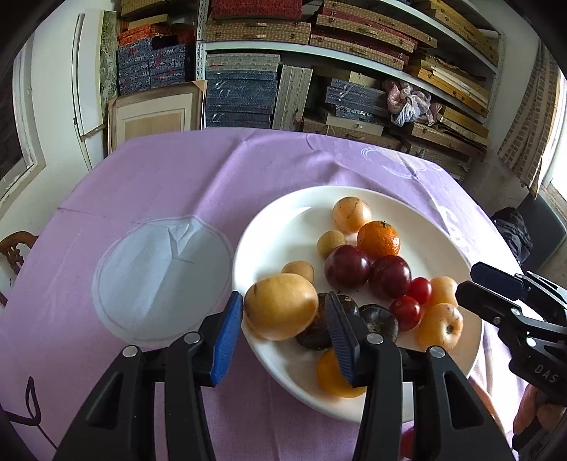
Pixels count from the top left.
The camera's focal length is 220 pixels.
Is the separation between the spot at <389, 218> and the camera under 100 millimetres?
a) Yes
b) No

b) No

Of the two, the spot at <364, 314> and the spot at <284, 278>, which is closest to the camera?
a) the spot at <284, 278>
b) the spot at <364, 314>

a) the spot at <284, 278>

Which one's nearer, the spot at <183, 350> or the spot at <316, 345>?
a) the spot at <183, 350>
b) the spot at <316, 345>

a) the spot at <183, 350>

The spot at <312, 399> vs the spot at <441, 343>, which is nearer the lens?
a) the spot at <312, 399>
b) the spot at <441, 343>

a) the spot at <312, 399>

